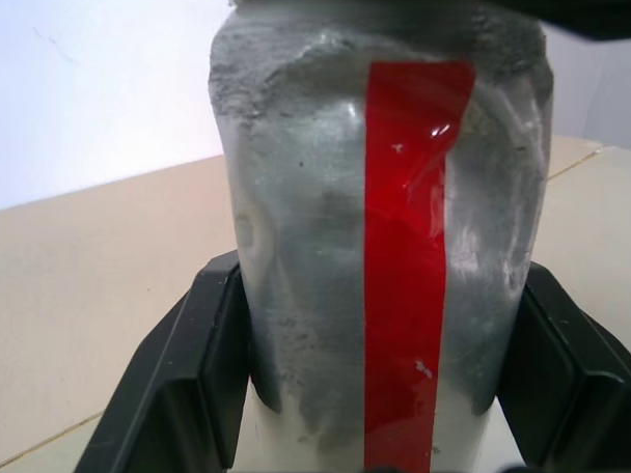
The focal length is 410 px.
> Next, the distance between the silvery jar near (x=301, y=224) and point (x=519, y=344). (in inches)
1.8in.
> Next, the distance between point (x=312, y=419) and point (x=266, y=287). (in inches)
1.0in.
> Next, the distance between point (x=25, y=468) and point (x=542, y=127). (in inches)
10.6in.
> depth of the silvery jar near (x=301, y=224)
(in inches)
2.3in.
